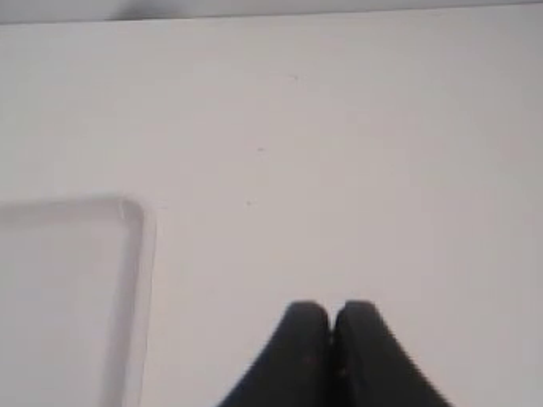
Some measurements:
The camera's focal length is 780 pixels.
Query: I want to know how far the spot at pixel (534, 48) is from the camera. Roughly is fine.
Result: ~25in
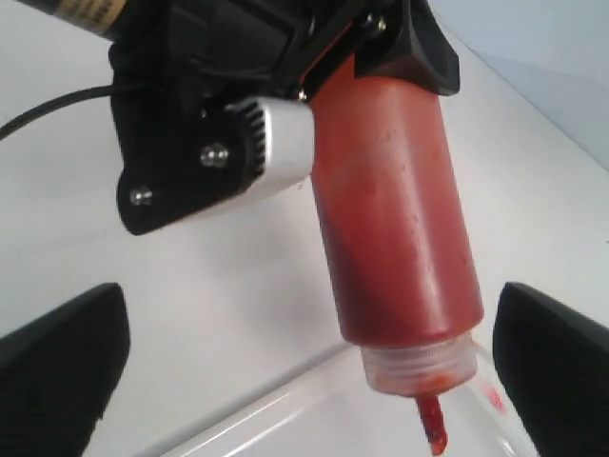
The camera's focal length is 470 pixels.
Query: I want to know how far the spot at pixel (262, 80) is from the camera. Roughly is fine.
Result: ~6in
